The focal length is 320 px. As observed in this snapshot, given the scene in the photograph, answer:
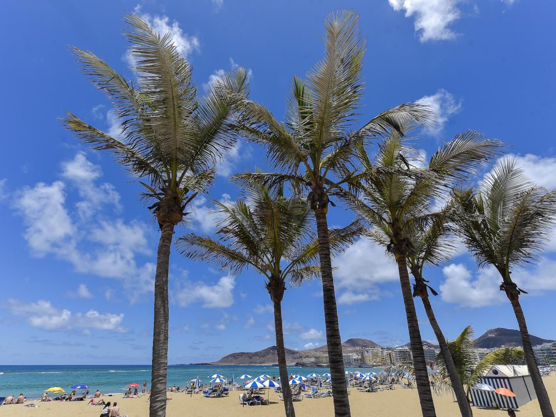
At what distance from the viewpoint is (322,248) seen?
6475 mm

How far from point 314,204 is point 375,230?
6.33 meters

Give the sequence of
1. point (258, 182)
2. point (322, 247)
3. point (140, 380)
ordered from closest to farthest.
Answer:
point (322, 247), point (258, 182), point (140, 380)

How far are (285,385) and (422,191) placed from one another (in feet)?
22.5

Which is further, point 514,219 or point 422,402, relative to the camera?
point 514,219

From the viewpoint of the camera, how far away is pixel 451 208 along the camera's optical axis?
349 inches

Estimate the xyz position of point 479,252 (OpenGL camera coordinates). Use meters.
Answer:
(6.64, -1.46, -10.52)

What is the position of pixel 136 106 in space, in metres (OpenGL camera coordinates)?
(-2.95, 2.13, -6.75)

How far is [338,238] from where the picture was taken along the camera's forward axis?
10.0 meters

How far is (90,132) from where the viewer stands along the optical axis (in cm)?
682

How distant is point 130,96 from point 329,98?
4.10 m

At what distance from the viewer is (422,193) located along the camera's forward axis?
8377 mm

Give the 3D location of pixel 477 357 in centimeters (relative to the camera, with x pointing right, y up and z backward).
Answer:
(799, -598, -1278)

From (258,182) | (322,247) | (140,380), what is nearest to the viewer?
(322,247)

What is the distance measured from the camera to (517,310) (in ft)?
32.6

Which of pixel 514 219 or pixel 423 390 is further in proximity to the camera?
pixel 514 219

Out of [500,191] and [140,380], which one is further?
[140,380]

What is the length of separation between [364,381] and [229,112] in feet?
184

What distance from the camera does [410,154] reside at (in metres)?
8.46

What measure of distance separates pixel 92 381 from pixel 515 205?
265 ft

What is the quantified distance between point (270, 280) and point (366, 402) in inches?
960

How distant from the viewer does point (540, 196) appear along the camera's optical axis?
363 inches

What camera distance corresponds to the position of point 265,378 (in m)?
29.0
